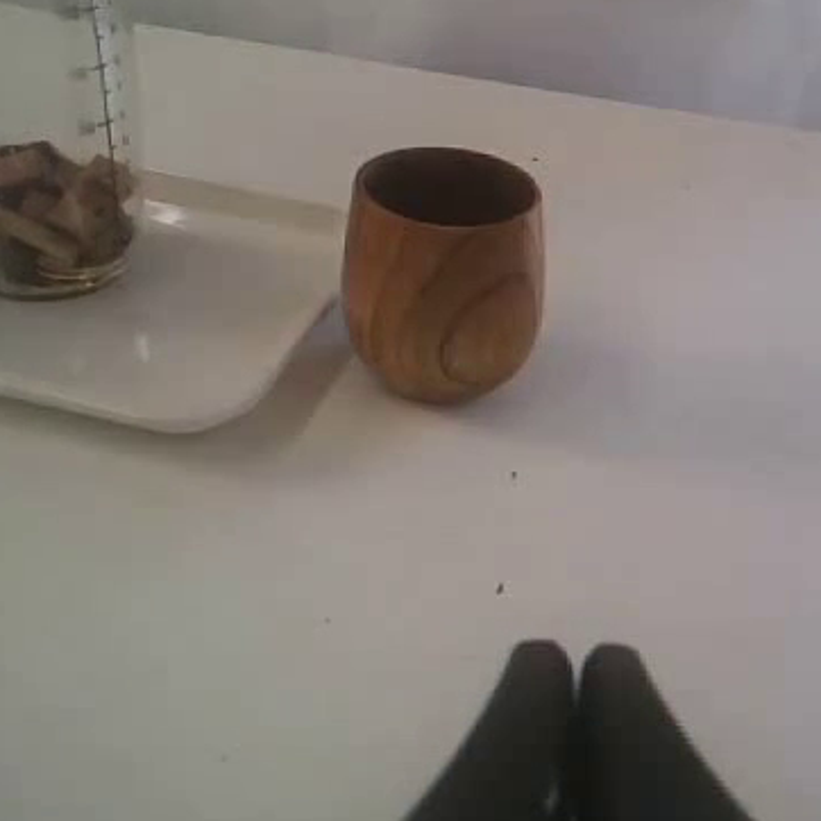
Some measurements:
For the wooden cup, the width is 0.071m.
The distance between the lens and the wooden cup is 0.375m.
